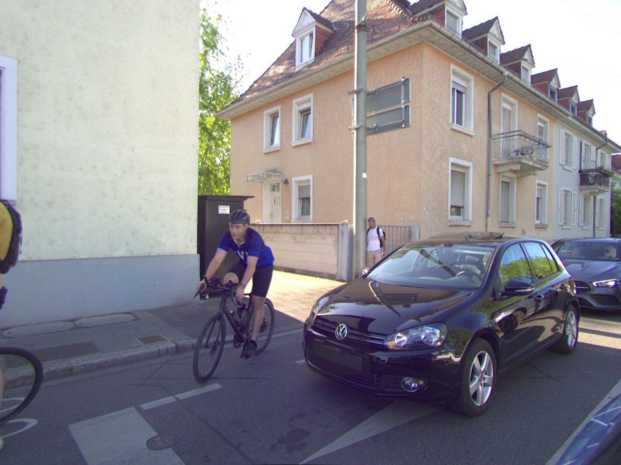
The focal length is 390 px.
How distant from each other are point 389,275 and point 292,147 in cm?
1321

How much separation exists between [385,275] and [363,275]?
26cm

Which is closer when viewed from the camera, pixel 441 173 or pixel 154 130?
pixel 154 130

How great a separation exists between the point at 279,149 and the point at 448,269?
1336cm

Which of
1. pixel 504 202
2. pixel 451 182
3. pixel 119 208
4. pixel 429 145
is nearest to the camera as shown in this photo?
pixel 119 208

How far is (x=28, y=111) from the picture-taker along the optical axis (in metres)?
5.34

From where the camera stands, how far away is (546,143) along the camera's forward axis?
66.3 ft

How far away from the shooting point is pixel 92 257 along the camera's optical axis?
19.4 feet

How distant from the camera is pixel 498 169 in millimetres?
16006

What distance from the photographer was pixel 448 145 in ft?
43.7

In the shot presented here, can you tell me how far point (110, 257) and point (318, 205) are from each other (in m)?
10.4

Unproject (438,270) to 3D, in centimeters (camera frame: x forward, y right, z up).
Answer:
(537, 175, -51)

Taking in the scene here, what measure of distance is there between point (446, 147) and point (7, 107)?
11946mm

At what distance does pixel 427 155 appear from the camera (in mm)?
12376

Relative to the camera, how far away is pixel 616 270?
7374 mm

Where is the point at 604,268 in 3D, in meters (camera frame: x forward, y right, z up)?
(7.46, 5.50, -0.65)

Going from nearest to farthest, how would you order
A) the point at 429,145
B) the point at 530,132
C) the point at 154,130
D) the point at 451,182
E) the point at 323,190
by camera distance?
the point at 154,130, the point at 429,145, the point at 451,182, the point at 323,190, the point at 530,132

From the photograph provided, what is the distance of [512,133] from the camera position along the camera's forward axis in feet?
50.0

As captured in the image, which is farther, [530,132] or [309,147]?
[530,132]

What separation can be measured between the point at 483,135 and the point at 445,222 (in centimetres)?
429

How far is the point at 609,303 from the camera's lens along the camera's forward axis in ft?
23.7

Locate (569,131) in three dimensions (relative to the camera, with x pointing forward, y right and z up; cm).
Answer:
(2278, 1487, 560)
